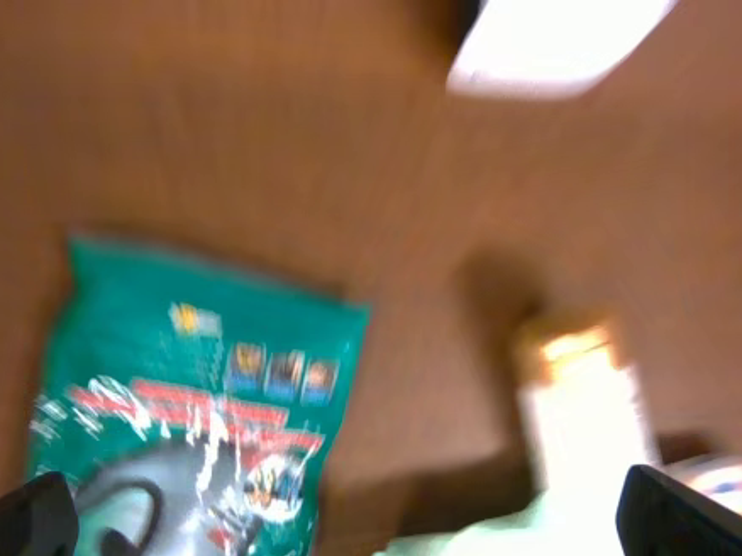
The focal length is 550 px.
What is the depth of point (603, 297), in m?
0.29
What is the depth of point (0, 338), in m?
0.23
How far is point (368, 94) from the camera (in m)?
0.26
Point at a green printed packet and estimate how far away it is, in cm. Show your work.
Location: (200, 358)
Edge pixels: (36, 410), (319, 474)
Size in pixels = sqrt((319 - 36)^2 + (474 - 410)^2) = 290 px
Actual size ≈ 12.2 cm
Distance = focal length * actual size / size in pixels = 550 * 12.2 / 290 = 23.1 cm
